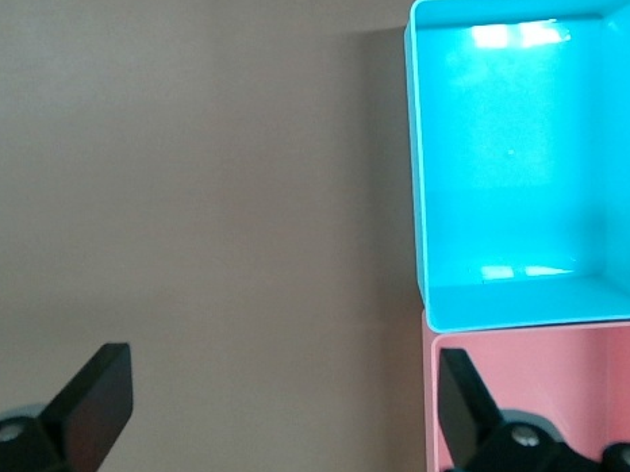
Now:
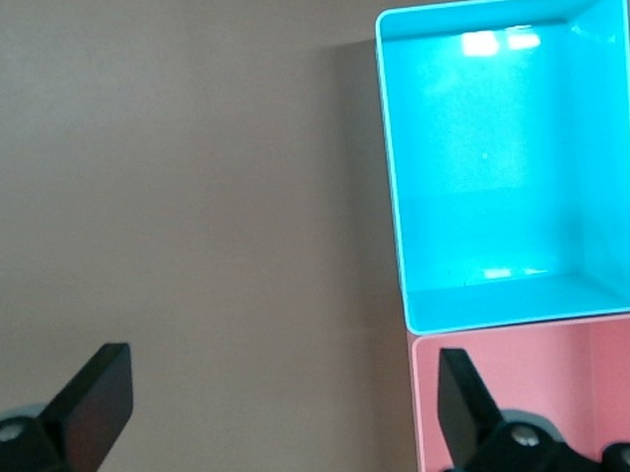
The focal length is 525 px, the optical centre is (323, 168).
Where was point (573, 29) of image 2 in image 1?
[609, 24]
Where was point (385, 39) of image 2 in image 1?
[419, 27]
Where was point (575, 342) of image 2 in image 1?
[593, 346]
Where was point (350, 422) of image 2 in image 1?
[361, 417]
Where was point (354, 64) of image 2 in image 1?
[382, 51]
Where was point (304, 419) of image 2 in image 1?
[314, 412]
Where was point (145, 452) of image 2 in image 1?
[150, 439]
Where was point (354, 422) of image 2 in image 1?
[365, 417]
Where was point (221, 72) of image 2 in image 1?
[243, 54]
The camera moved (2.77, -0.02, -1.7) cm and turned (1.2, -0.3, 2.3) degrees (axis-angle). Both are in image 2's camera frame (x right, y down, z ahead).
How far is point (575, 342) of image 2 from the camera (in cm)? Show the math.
Match in image 1: (593, 346)
Lens distortion: small
With the camera's turn undone = (593, 346) rotated by (-1.2, 0.3, -2.3) degrees = (606, 348)
Parallax in x = 606 − 575 = 31 px
Pixels from centre = 606 − 323 = 283 px
Depth = (focal length × move right − pixels from centre × move ahead) ÷ parallax = (525 × 2.77 − 283 × (-1.7)) ÷ 31 = (1454.25 − (-481.1)) ÷ 31 = 1935.35 ÷ 31 = 62.4 cm
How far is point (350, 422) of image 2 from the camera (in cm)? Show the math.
Match in image 1: (361, 417)
Lens distortion: small
With the camera's turn undone = (361, 417) rotated by (-1.2, 0.3, -2.3) degrees = (374, 429)
Parallax in x = 374 − 350 = 24 px
Pixels from centre = 374 − 323 = 51 px
Depth = (focal length × move right − pixels from centre × move ahead) ÷ parallax = (525 × 2.77 − 51 × (-1.7)) ÷ 24 = (1454.25 − (-86.7)) ÷ 24 = 1540.95 ÷ 24 = 64.2 cm
